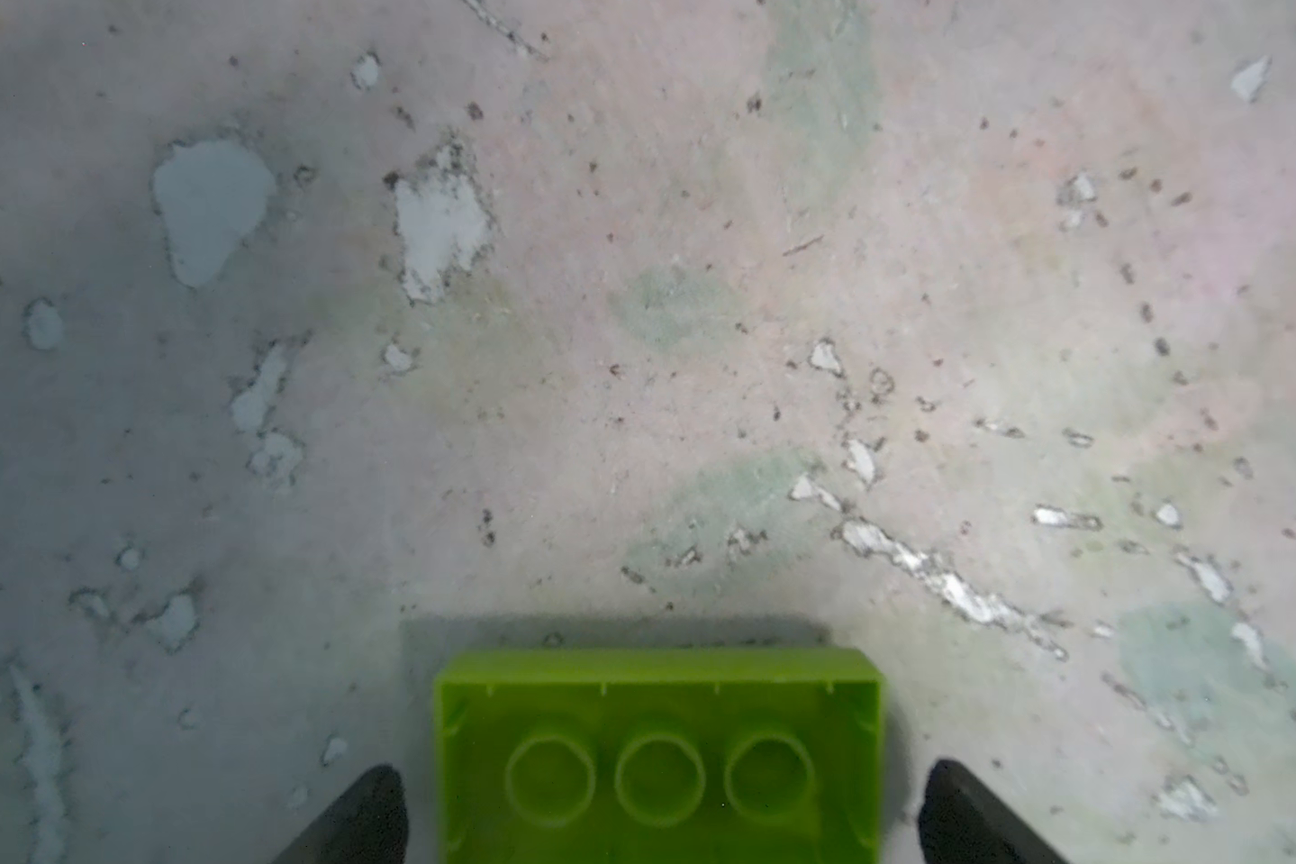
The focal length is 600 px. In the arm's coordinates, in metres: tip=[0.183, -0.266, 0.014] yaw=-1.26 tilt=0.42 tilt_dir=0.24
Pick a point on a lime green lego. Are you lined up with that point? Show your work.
Lime green lego: at (660, 786)
Spot straight below the gripper: (653, 793)
Gap right in the picture ≈ 0.001 m
Gap up in the picture ≈ 0.004 m
Picture right, in the arm's axes = (cos(yaw), sin(yaw)) = (cos(-1.26), sin(-1.26)) = (0.306, -0.952)
Picture up, in the arm's axes = (-sin(yaw), cos(yaw)) = (0.952, 0.306)
Move = gap right × picture right + gap up × picture up = 0.001 × (0.306, -0.952) + 0.004 × (0.952, 0.306) = (0.004, 0.000) m
Target = tip + move = (0.183, -0.266) + (0.004, 0.000) = (0.187, -0.266) m
Distance to move = √(0.004² + 0.000²) = 0.004 m
Lined up (within 0.02 m)? 0.004 < 0.02, so yes
